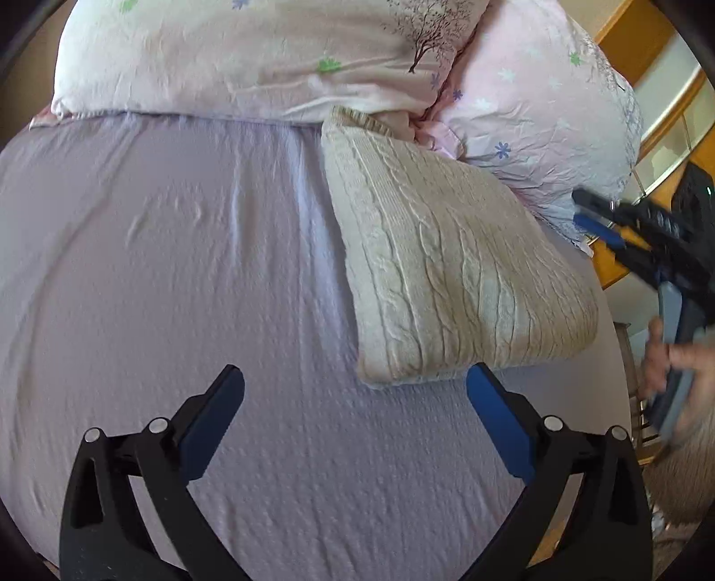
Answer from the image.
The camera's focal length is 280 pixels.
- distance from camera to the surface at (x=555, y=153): 29 cm.
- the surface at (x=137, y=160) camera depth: 18 cm.
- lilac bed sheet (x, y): (x=178, y=277)
